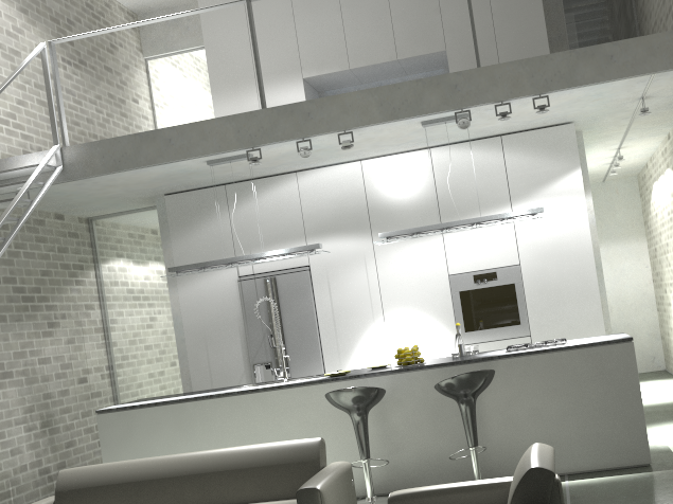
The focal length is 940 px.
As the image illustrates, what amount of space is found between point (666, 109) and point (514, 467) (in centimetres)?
405

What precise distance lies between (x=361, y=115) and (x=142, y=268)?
3822 mm

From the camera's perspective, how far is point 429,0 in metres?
11.5

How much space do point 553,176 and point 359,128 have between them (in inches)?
85.1

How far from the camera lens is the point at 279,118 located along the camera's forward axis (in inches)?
317

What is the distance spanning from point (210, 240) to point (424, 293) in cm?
228

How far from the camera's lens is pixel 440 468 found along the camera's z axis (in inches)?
284

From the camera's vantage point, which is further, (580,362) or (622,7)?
(622,7)

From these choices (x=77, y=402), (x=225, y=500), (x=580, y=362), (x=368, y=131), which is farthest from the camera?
(x=77, y=402)

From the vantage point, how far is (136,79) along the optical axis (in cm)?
1279

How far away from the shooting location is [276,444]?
5857 mm

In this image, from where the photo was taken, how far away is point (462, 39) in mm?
11395

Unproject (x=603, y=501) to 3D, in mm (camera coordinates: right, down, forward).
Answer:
(1739, 1624, 5965)

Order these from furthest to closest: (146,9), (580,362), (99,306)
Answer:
(146,9), (99,306), (580,362)

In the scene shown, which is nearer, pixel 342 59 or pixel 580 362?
pixel 580 362

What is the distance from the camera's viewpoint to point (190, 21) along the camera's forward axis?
13039 mm

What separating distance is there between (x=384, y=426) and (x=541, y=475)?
3709mm

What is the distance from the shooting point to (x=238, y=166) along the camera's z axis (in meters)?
8.94

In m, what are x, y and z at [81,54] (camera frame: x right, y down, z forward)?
(-2.98, -2.30, 11.33)

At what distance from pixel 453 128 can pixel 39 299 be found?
440 centimetres

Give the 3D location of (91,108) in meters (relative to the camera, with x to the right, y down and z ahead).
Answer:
(-2.88, -1.68, 11.35)

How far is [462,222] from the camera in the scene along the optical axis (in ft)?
26.0

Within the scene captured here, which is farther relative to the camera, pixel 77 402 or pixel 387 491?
pixel 77 402
